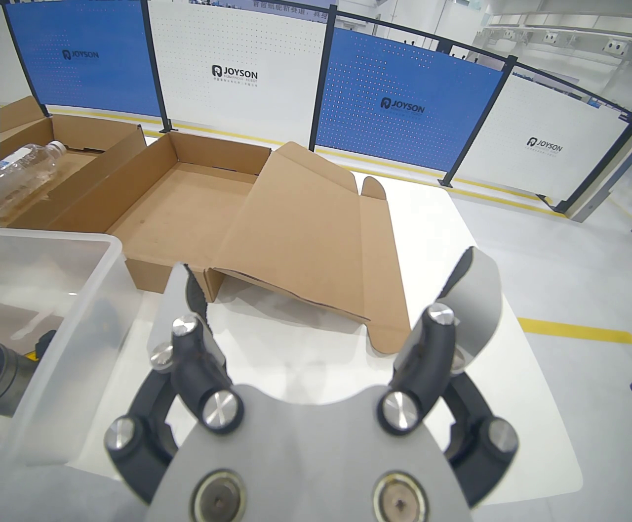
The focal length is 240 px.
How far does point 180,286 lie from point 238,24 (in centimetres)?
249.7

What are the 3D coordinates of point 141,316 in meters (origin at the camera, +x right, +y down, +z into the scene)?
(-0.206, 0.076, 0.273)

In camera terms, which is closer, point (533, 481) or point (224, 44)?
point (533, 481)

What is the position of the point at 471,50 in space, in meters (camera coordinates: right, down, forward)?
(1.246, -1.608, 1.751)

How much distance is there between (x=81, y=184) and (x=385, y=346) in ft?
1.664

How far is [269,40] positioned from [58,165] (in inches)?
80.57

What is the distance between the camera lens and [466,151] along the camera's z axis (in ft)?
7.196

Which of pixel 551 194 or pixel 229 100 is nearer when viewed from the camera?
pixel 229 100

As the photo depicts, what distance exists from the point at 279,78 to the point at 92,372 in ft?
7.909

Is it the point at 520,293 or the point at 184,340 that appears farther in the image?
the point at 520,293

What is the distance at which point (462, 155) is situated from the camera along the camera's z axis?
222.3 centimetres

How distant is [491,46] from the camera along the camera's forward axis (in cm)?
225.4

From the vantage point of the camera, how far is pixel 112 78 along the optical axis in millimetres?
2071

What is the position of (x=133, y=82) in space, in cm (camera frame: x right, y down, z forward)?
(-171.7, -160.3, 208.7)

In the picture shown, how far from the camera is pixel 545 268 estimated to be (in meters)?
1.646

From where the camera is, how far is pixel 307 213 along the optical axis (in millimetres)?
385

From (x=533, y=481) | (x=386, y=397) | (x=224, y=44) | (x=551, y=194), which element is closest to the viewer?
(x=386, y=397)

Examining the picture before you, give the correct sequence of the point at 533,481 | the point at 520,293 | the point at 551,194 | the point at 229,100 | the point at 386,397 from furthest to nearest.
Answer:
the point at 551,194, the point at 229,100, the point at 520,293, the point at 533,481, the point at 386,397

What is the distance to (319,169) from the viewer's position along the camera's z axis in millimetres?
489

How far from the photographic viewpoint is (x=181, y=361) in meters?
0.071

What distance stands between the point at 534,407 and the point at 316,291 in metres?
0.301

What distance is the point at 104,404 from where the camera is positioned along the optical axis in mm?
210

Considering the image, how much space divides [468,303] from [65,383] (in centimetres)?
26.9
